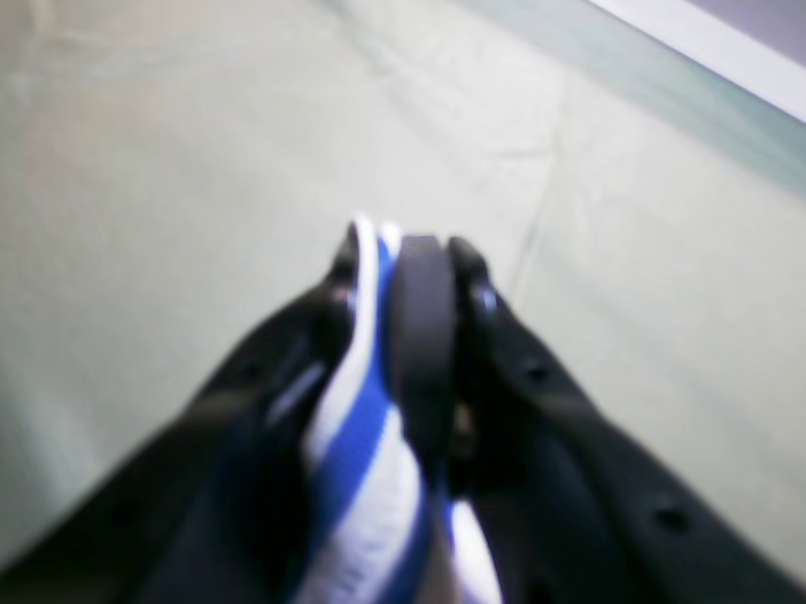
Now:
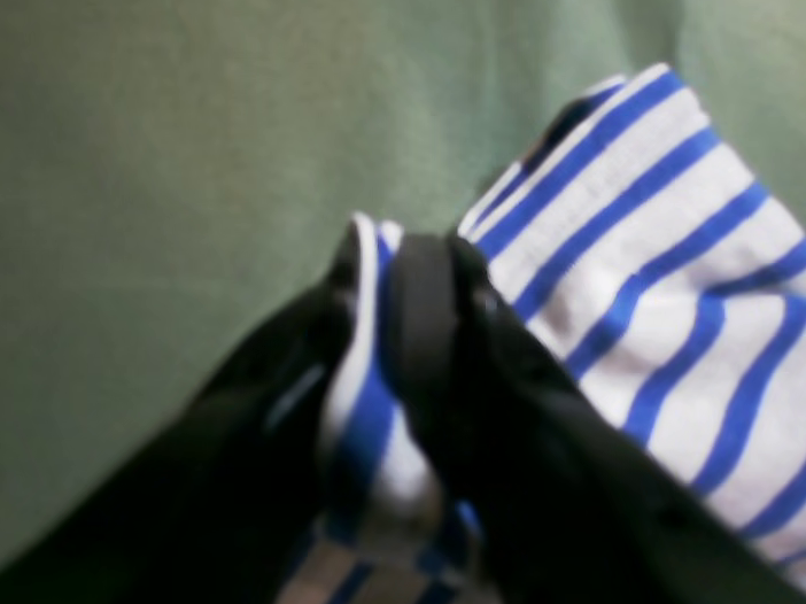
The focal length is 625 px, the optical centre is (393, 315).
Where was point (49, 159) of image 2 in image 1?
out of view
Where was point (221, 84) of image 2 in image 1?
out of view
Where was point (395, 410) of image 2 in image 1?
moved
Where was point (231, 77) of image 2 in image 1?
out of view
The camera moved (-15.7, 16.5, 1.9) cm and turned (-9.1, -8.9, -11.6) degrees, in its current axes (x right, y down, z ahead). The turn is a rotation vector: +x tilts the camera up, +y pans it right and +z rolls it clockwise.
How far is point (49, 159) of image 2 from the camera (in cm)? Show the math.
Match in image 1: out of view, so can't triangulate
Estimated depth ≈ 14.5 cm
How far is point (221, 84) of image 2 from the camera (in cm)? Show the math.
Match in image 1: out of view, so can't triangulate
Estimated depth ≈ 15.8 cm
